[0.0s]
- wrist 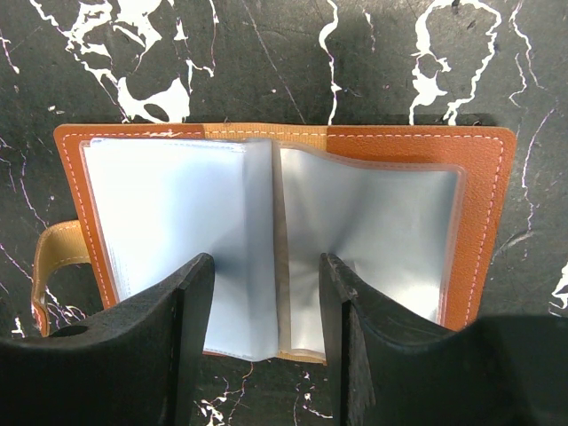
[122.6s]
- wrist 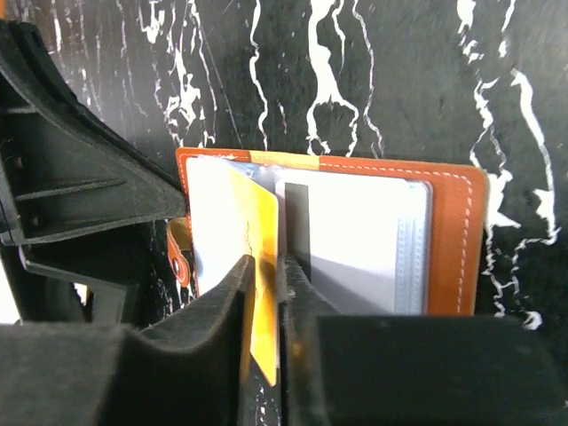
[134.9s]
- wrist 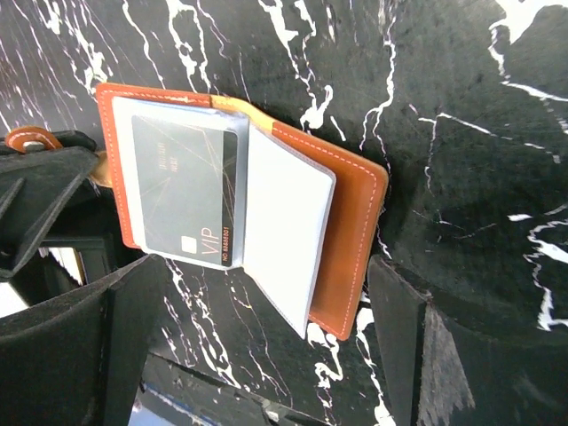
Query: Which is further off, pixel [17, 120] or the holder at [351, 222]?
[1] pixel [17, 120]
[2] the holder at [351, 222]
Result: 1
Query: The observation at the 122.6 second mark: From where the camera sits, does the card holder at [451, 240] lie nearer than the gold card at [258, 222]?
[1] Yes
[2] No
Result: 1
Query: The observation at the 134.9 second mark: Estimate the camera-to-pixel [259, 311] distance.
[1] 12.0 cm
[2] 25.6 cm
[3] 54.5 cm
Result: 2
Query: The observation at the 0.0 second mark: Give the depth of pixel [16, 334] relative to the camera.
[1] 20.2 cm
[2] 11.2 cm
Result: 1
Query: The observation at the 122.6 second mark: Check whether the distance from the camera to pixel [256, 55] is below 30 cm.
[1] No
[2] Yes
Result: 2
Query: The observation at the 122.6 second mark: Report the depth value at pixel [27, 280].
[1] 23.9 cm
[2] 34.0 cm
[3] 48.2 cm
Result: 2
